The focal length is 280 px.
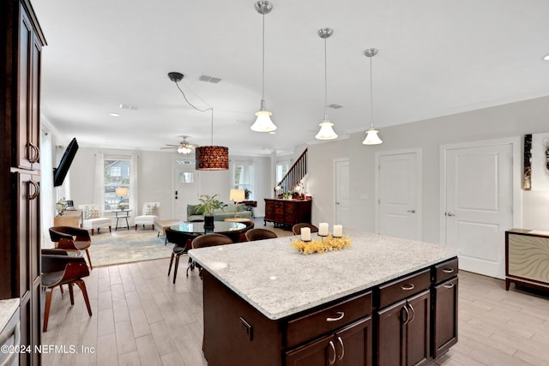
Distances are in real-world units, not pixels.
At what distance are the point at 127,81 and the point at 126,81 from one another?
0.03m

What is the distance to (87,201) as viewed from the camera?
8.13 m

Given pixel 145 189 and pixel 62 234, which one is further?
pixel 145 189

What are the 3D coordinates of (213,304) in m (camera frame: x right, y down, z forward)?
(-0.41, 0.81, 1.82)

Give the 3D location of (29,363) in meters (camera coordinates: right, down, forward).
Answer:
(-1.28, 0.94, 1.44)

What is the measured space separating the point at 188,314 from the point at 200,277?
3.45ft

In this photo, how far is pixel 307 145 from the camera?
812cm

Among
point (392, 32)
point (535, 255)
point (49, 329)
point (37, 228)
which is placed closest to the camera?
point (37, 228)

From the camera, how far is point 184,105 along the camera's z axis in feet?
13.6

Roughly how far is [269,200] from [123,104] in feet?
17.1

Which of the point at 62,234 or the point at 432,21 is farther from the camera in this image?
the point at 62,234

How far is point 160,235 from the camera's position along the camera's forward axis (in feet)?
22.2

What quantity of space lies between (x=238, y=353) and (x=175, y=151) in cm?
849

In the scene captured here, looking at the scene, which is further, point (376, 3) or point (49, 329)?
point (49, 329)

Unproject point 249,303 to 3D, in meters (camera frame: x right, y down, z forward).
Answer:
(-0.12, 0.58, 1.34)

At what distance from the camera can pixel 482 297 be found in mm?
3289

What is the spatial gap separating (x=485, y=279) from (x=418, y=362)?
2.94 metres

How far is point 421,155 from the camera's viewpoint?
4.73 m

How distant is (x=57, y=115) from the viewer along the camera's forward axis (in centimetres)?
468

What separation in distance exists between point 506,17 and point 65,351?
4.27 meters

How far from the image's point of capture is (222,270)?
1.68 metres

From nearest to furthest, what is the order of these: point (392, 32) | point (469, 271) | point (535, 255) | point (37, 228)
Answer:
point (37, 228) < point (392, 32) < point (535, 255) < point (469, 271)

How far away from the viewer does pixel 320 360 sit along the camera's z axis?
4.33 feet
